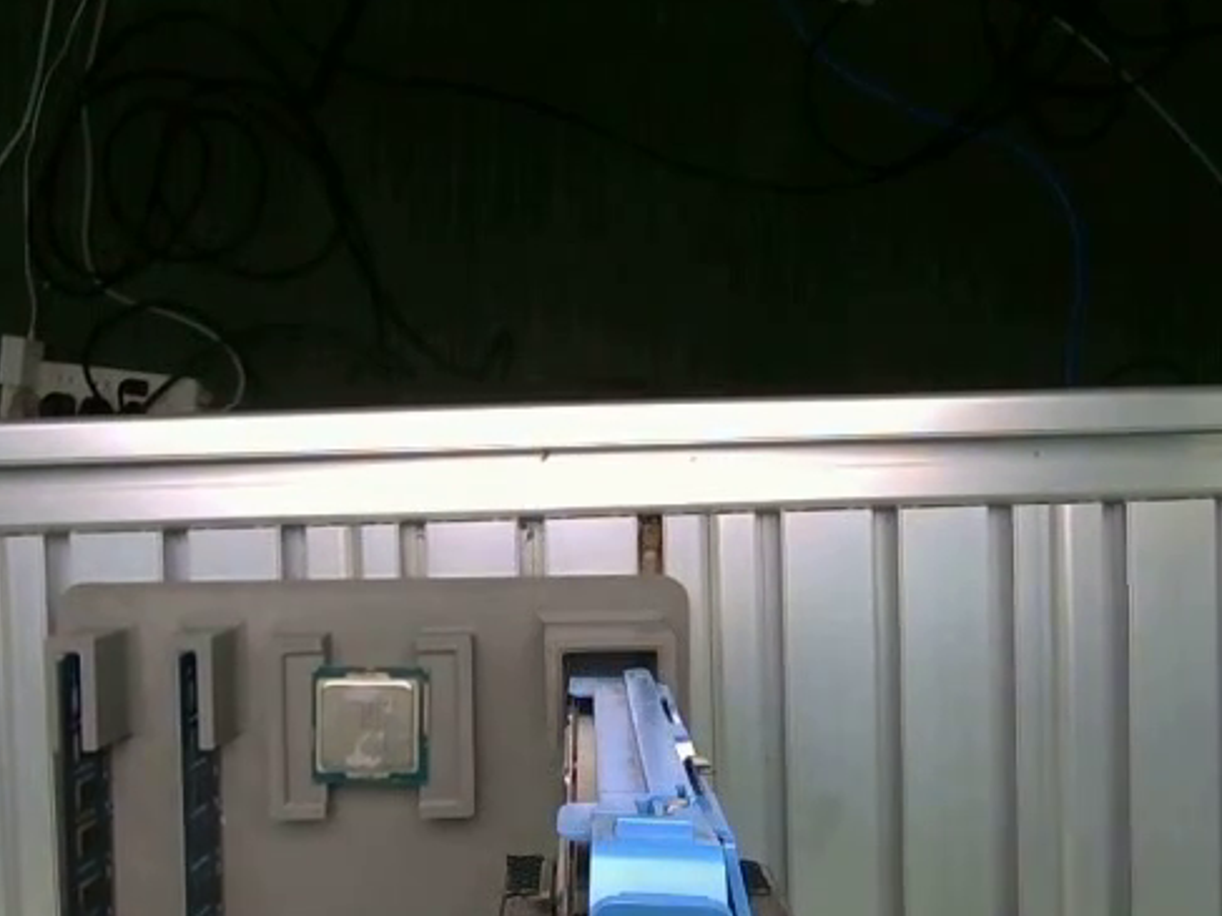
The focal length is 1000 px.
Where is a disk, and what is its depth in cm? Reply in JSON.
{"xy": [638, 769], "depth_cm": 18.2}
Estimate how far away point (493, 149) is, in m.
1.169
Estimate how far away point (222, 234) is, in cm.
116.6
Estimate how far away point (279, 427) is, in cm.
33.3
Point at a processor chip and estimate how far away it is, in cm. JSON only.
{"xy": [365, 729], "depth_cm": 31.4}
